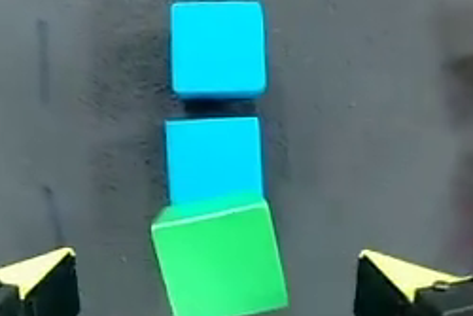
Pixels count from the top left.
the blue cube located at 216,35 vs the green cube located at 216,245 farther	the blue cube
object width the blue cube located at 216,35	1 in
